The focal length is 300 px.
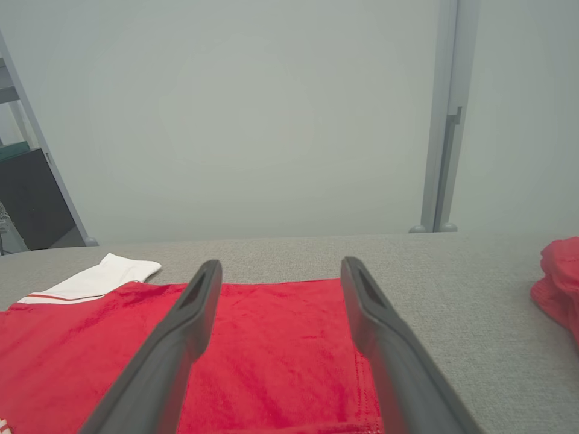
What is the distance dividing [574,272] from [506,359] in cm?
9.4

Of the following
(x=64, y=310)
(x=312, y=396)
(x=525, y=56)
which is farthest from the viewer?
(x=525, y=56)

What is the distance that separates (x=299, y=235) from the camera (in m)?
0.751

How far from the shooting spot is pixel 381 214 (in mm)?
708

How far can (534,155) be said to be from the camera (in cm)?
62.9

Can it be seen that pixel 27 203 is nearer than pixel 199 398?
No

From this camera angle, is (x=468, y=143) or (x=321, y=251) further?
(x=468, y=143)

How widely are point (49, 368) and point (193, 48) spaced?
2.078ft

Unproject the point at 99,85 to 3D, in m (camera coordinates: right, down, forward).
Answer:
(-0.445, -0.308, 0.698)

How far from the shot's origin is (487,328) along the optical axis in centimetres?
25.3

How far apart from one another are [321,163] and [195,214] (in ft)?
1.149

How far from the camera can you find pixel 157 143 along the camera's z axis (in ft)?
2.381

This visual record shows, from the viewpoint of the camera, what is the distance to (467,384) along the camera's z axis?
20.6cm

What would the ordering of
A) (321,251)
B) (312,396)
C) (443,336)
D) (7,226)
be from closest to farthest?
1. (312,396)
2. (443,336)
3. (321,251)
4. (7,226)

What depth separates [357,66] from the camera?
0.621 m

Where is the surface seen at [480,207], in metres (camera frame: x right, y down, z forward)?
(0.423, -0.021, 0.677)

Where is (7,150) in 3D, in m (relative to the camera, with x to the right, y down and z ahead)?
(-1.090, -0.261, 1.102)

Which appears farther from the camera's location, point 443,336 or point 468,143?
point 468,143

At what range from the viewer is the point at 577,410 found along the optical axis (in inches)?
7.26

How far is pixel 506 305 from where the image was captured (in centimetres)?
27.7

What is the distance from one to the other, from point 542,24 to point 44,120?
111.1 cm

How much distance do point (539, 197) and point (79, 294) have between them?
33.66 inches

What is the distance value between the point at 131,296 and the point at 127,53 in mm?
596
